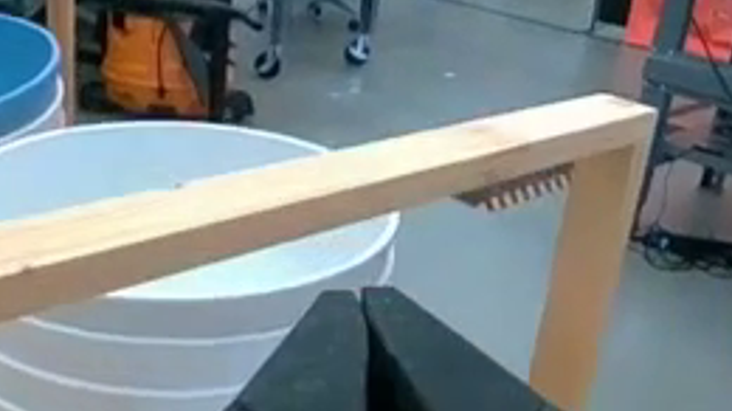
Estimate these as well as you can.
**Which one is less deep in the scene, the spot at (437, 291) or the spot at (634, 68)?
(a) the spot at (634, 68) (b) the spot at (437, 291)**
b

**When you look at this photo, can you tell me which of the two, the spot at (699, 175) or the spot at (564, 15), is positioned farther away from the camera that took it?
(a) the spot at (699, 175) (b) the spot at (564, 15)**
b

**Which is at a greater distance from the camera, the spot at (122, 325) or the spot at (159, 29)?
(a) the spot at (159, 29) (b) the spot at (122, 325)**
a

